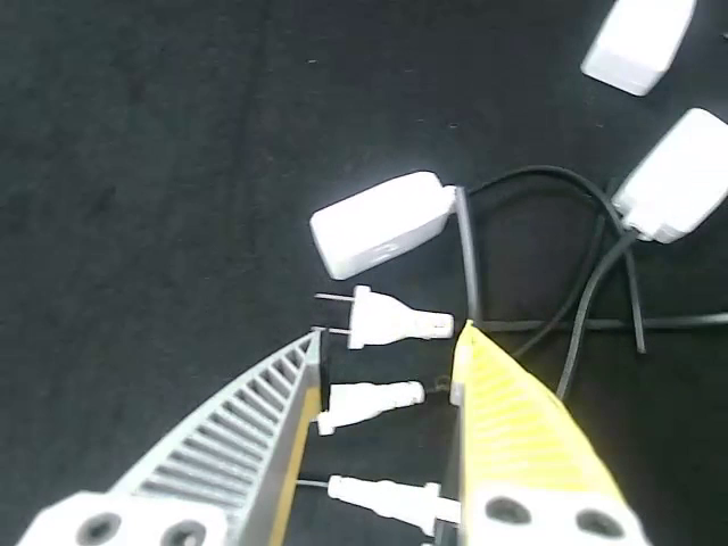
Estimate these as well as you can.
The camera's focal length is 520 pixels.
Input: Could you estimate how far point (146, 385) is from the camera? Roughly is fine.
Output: Maybe 20 cm.
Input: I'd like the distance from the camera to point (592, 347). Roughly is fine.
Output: I'd say 20 cm.
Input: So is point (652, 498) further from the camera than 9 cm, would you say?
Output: Yes
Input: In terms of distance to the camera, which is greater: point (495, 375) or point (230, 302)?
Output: It would be point (230, 302).
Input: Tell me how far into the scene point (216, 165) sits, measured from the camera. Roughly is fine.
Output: I'd say 22 cm.
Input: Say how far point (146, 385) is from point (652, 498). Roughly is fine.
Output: I get 19 cm.
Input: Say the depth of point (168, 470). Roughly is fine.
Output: Roughly 9 cm.
